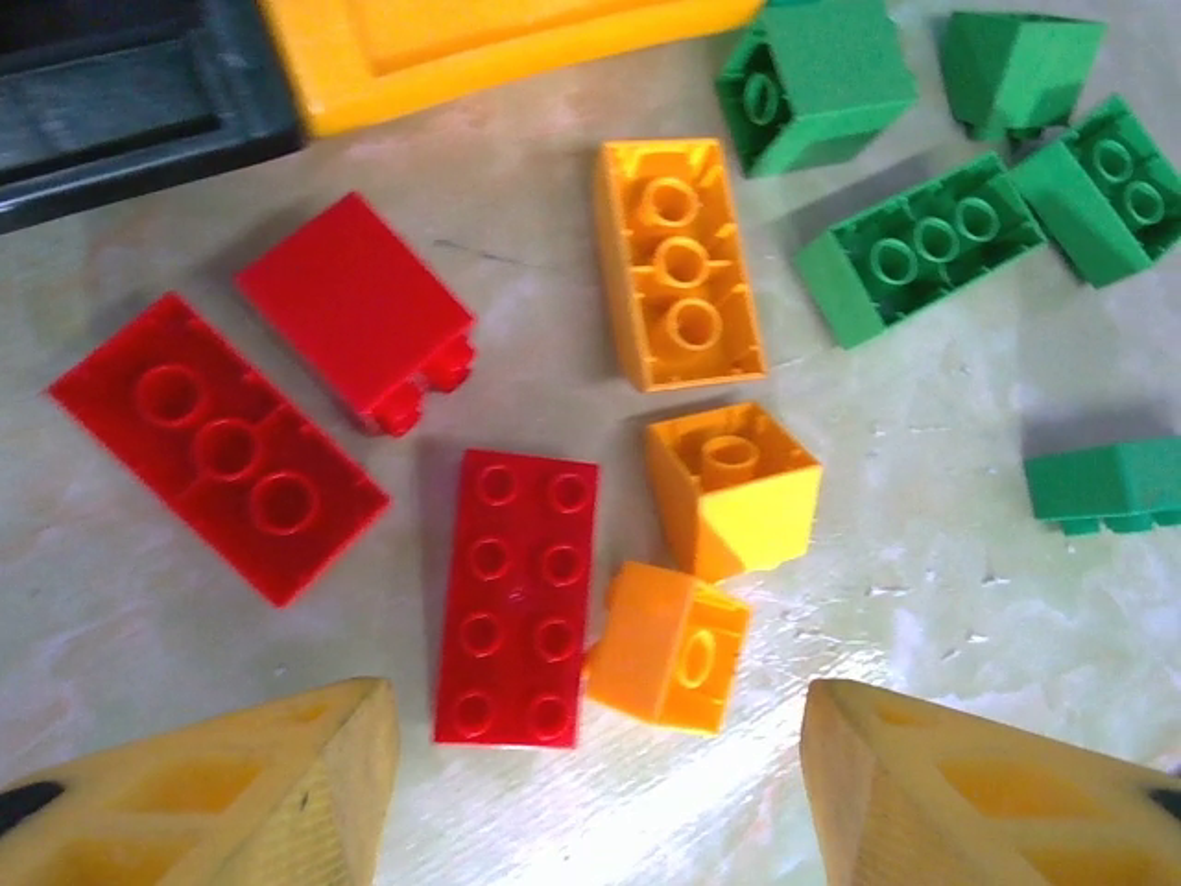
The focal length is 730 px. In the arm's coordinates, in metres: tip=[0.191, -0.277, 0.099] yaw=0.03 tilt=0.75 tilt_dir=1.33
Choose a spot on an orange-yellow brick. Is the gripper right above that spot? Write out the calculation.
Orange-yellow brick: at (661, 663)
Where the gripper would land: (526, 639)
Gap right in the image ≈ 0.026 m
Gap up in the image ≈ -0.004 m
Image right, in the arm's axes = (cos(yaw), sin(yaw)) = (cos(0.03), sin(0.03)) = (1.000, 0.030)
Image up, in the arm's axes = (-sin(yaw), cos(yaw)) = (-0.030, 1.000)
Move = gap right × image right + gap up × image up = 0.026 × (1.000, 0.030) + (-0.004) × (-0.030, 1.000) = (0.026, -0.003) m
New position = tip + move = (0.191, -0.277) + (0.026, -0.003) = (0.217, -0.280) m
Distance to move = √(0.026² + (-0.003)²) = 0.026 m
Lined up (within 0.02 m)? 0.026 ≥ 0.02, so no
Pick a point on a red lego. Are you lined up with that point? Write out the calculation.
Red lego: at (167, 395)
Where the gripper would land: (526, 639)
Gap right in the image ≈ -0.079 m
Gap up in the image ≈ 0.049 m
Image right, in the arm's axes = (cos(yaw), sin(yaw)) = (cos(0.03), sin(0.03)) = (1.000, 0.030)
Image up, in the arm's axes = (-sin(yaw), cos(yaw)) = (-0.030, 1.000)
Move = gap right × image right + gap up × image up = -0.079 × (1.000, 0.030) + 0.049 × (-0.030, 1.000) = (-0.080, 0.047) m
New position = tip + move = (0.191, -0.277) + (-0.080, 0.047) = (0.111, -0.230) m
Distance to move = √((-0.080)² + 0.047²) = 0.093 m
Lined up (within 0.02 m)? 0.093 ≥ 0.02, so no
